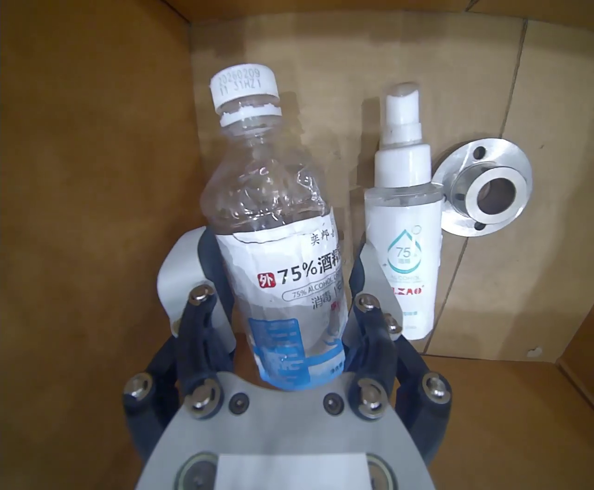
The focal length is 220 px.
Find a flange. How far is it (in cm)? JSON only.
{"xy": [485, 177], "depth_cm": 11.4}
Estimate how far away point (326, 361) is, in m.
0.117
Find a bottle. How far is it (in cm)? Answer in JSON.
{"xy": [265, 204], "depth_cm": 9.2}
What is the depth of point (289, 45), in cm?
11.9
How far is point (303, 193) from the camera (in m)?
0.095
